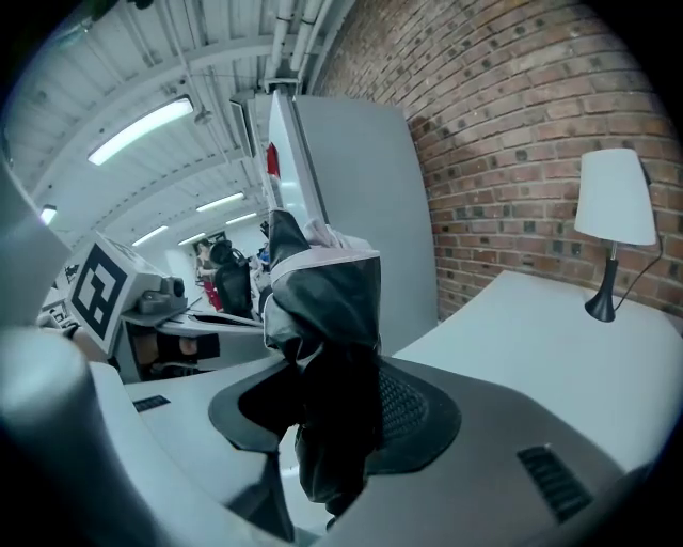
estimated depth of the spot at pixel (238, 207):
345.4 cm.
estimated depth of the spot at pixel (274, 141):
50.7 cm.
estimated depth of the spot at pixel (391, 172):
53.8 cm.
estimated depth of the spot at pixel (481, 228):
50.6 cm.
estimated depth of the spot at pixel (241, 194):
324.1 cm.
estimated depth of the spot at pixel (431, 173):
61.3 cm.
